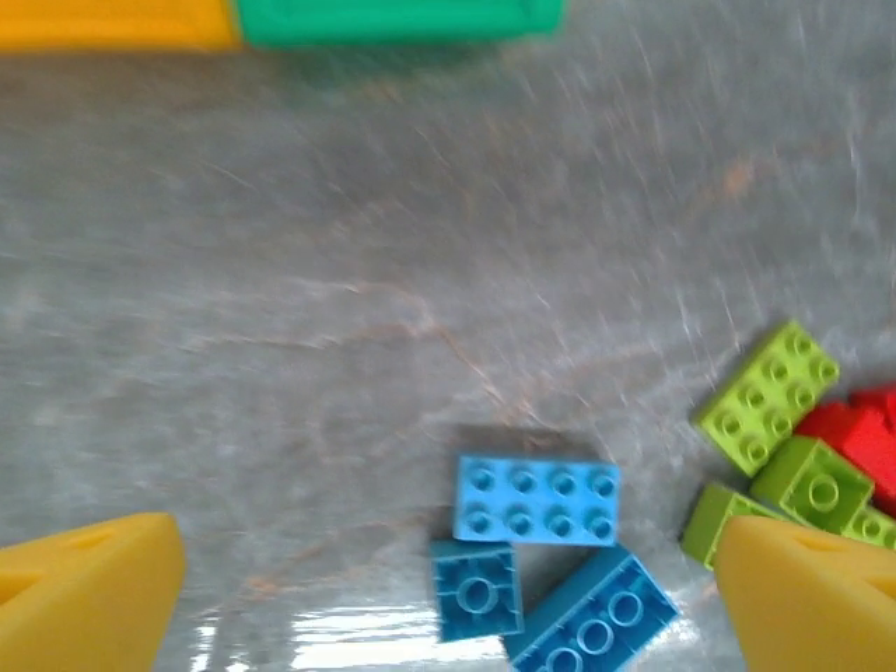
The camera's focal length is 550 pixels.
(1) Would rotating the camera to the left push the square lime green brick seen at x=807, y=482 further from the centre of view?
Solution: yes
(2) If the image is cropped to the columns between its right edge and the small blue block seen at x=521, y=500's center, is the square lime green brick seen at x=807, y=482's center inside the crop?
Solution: yes
